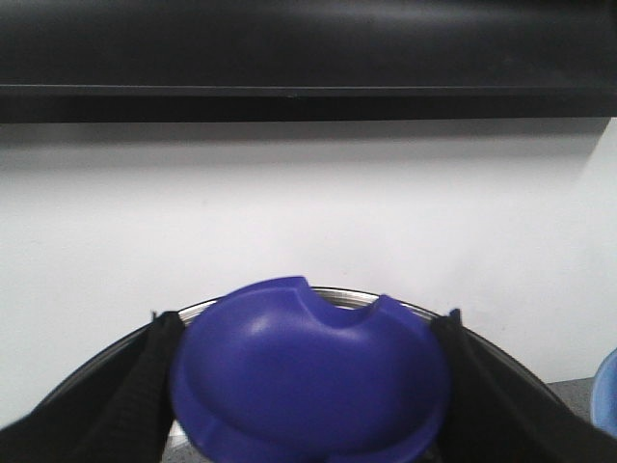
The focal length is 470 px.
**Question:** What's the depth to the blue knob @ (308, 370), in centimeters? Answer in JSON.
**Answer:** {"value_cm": 10}

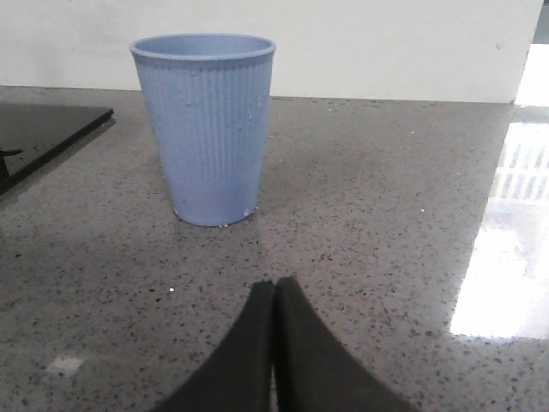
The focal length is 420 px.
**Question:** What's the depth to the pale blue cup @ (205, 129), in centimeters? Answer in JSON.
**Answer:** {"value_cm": 23}

